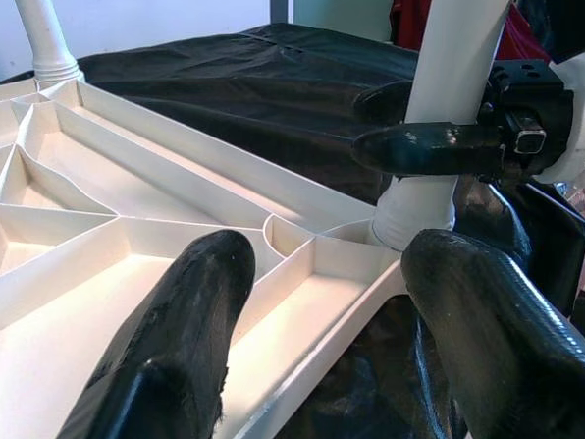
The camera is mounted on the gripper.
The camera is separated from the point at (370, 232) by 24.4 centimetres.
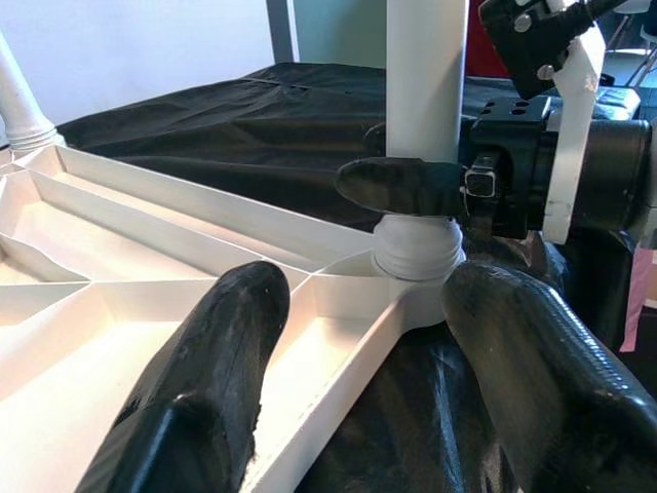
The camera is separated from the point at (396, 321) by 20.9 centimetres.
